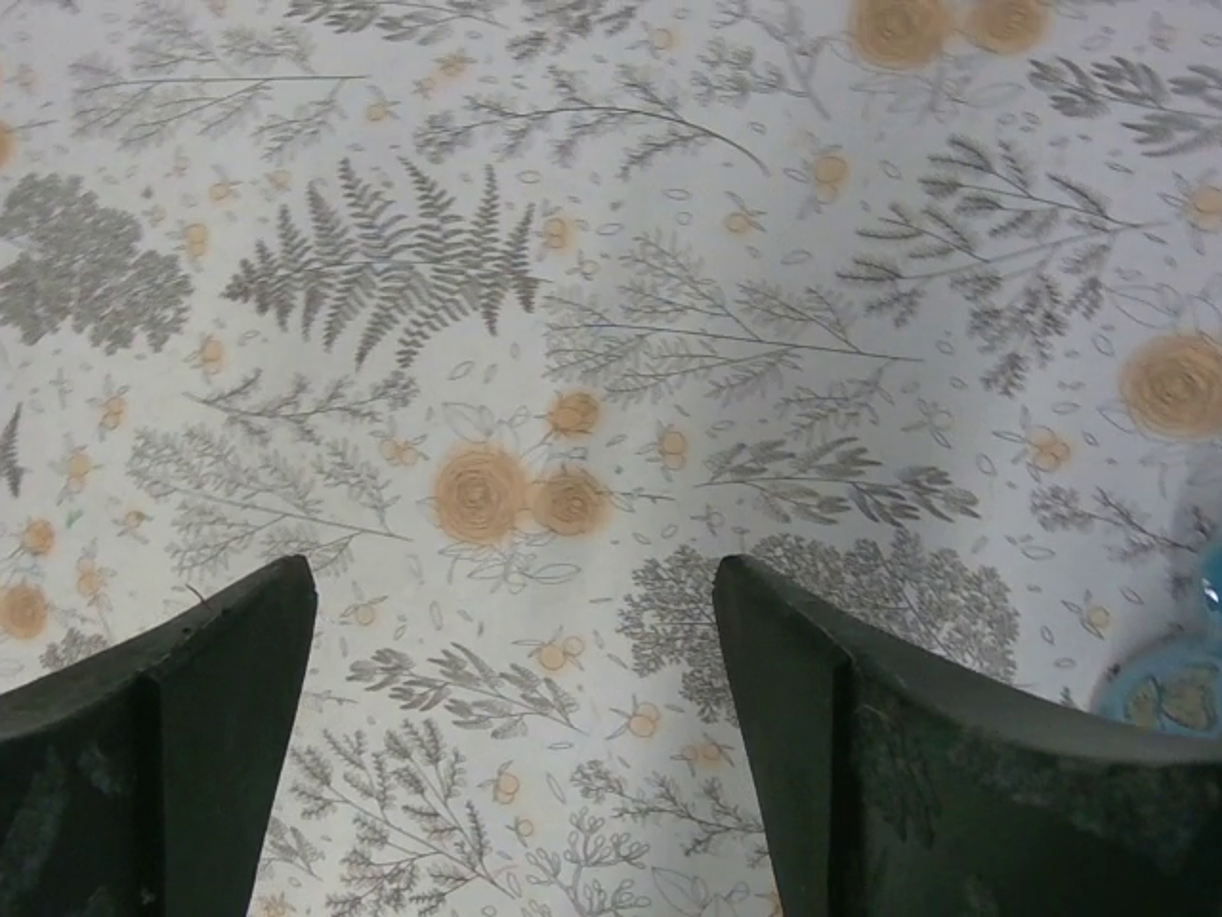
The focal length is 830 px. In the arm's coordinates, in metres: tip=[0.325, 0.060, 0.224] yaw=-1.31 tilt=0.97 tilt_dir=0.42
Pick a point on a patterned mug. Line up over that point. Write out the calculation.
Patterned mug: pixel (1221, 686)
Where the gripper would land: (629, 548)
Offset right in the picture ≈ 0.188 m
Offset up in the picture ≈ -0.042 m
Picture right, in the arm's axes = (cos(yaw), sin(yaw)) = (cos(-1.31), sin(-1.31)) = (0.258, -0.966)
Picture up, in the arm's axes = (-sin(yaw), cos(yaw)) = (0.966, 0.258)
Move = offset right * picture right + offset up * picture up = 0.188 * (0.258, -0.966) + (-0.042) * (0.966, 0.258) = (0.008, -0.192) m
New position = tip + move = (0.325, 0.060) + (0.008, -0.192) = (0.333, -0.132) m
Length of the move = sqrt(0.008^2 + (-0.192)^2) = 0.192 m
Lined up before moving (within 0.02 m)? 0.192 >= 0.02, so no
